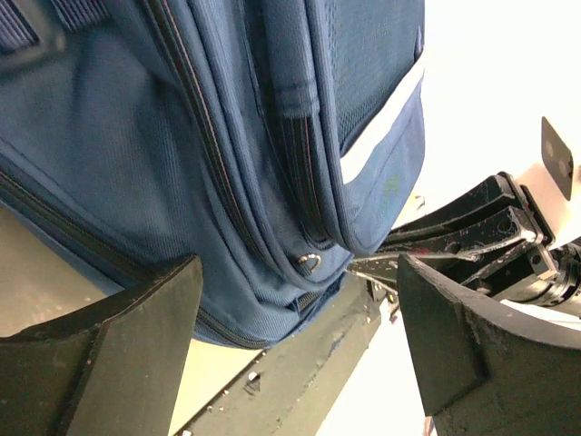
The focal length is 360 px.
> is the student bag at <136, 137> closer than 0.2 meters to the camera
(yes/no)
Yes
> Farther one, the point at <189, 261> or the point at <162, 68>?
point at <189, 261>
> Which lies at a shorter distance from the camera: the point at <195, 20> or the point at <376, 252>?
point at <195, 20>
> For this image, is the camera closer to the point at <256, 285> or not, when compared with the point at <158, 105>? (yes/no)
No
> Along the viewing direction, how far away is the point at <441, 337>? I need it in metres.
0.099
